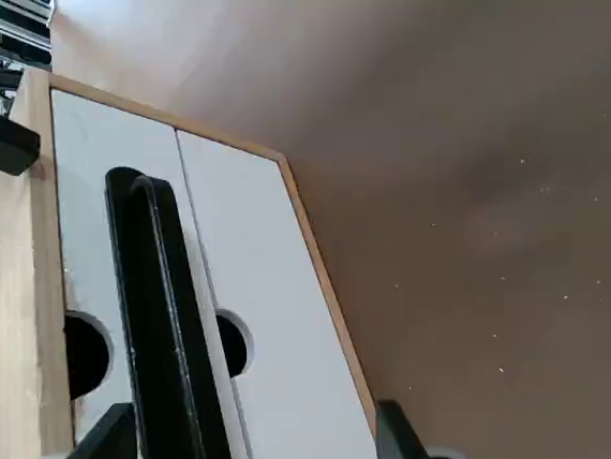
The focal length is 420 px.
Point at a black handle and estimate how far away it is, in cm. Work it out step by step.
Pixel: (163, 354)
Edges: (126, 348), (204, 334)
Size in the image = √((204 − 126)² + (348 − 334)²) = 79 px
Physical size ≈ 3.8 cm
Distance from the camera = focal length × physical size / size in the image = 420 × 3.8 / 79 = 20.2 cm
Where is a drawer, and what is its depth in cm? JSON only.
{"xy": [249, 343], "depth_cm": 24.9}
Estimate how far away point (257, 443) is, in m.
0.22
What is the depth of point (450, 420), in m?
0.25
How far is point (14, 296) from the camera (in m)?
0.21
